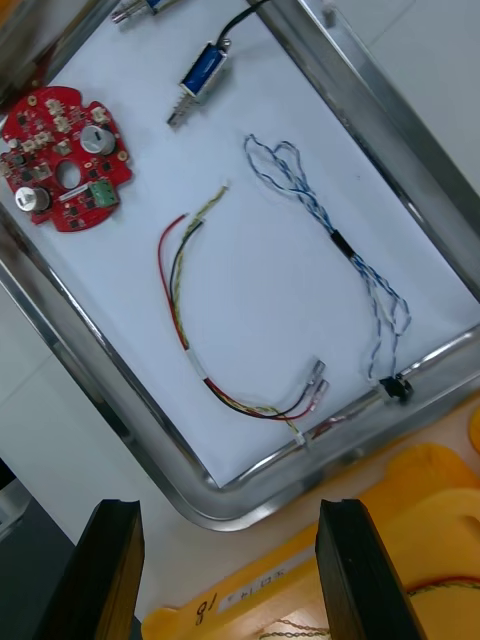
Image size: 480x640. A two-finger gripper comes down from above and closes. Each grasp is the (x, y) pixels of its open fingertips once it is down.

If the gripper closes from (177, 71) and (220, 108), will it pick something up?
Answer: Yes

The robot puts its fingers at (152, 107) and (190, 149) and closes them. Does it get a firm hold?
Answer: No

